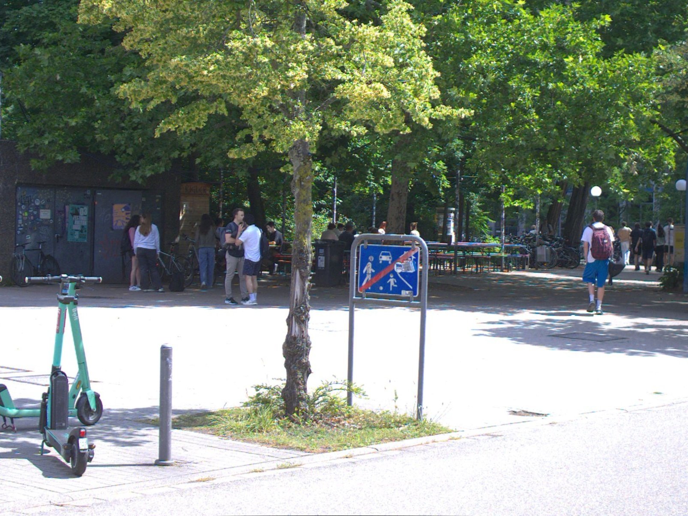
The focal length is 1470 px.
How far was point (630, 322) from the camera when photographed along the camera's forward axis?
25004 millimetres

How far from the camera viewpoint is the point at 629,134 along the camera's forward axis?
26899 mm

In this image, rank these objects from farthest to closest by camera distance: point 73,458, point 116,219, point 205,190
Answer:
point 205,190, point 116,219, point 73,458

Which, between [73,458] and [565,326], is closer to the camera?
[73,458]

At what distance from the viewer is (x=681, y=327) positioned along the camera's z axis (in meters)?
24.4

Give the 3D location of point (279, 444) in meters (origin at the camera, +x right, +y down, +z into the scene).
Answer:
(-0.49, 1.40, 11.14)

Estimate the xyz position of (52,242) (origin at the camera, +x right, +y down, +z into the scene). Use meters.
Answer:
(-6.56, -0.35, 33.13)

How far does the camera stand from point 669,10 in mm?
30201

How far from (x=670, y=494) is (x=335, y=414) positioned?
3.52 meters

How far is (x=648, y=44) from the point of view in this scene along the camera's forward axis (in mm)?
30107

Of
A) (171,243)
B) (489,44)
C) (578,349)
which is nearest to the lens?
(578,349)

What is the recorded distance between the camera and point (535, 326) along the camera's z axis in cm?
2406

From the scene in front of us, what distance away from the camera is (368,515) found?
8586 millimetres

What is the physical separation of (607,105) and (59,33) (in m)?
13.3

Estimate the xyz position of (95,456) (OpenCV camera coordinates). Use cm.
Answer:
(-157, 124, 927)

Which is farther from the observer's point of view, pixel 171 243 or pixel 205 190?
pixel 205 190

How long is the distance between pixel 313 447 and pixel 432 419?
1.51 metres

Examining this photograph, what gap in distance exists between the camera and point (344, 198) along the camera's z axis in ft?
160

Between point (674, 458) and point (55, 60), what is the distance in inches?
893

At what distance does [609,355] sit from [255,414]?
857 centimetres

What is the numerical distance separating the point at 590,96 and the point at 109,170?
12.5 m

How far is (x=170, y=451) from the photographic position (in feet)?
35.4

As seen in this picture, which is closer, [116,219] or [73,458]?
[73,458]
